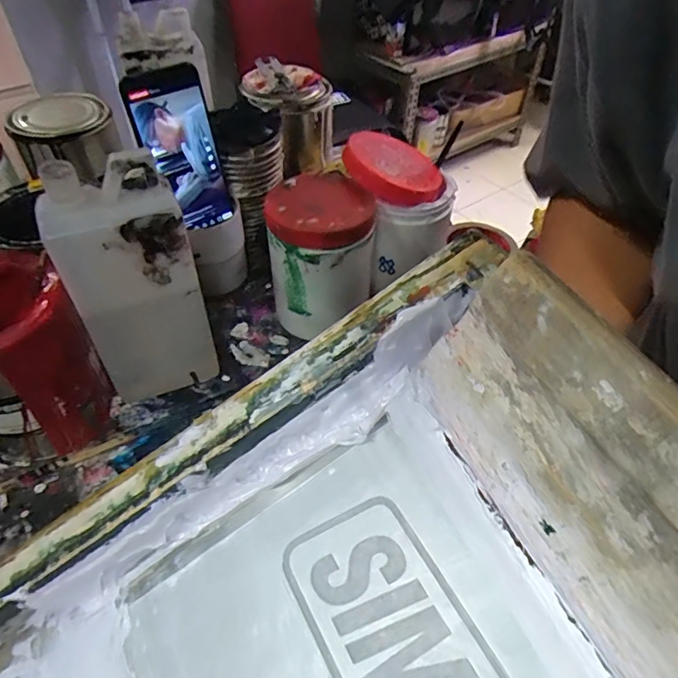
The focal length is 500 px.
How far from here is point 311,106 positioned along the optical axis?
636 millimetres

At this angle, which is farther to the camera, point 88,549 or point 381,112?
point 381,112

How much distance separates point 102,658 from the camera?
0.280 meters

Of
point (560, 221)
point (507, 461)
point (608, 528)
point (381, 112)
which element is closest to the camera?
point (608, 528)

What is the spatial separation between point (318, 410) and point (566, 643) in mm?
164

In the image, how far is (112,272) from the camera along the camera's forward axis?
0.366 metres

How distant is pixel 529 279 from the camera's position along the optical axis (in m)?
0.229

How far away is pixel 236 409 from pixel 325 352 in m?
0.062

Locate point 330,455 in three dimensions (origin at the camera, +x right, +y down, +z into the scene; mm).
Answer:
(-5, 70, 300)

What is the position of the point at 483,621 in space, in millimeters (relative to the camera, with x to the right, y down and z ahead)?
(68, 133, 234)

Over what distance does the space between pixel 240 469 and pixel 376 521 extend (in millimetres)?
87

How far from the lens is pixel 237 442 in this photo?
282mm

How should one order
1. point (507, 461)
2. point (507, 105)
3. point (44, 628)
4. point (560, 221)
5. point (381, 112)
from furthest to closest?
1. point (507, 105)
2. point (381, 112)
3. point (560, 221)
4. point (44, 628)
5. point (507, 461)

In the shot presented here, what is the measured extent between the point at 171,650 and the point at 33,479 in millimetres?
242

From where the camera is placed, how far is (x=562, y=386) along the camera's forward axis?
0.699ft

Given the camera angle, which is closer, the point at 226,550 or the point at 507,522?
the point at 507,522

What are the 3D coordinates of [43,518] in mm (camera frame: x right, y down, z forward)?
(-248, 150, 416)

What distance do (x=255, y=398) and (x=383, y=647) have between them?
144mm

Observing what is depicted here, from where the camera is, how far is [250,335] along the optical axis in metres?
0.539

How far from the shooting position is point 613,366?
0.199 m

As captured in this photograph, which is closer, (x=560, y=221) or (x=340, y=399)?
(x=340, y=399)

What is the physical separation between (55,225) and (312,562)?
0.890ft

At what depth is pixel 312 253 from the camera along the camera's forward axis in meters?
0.437
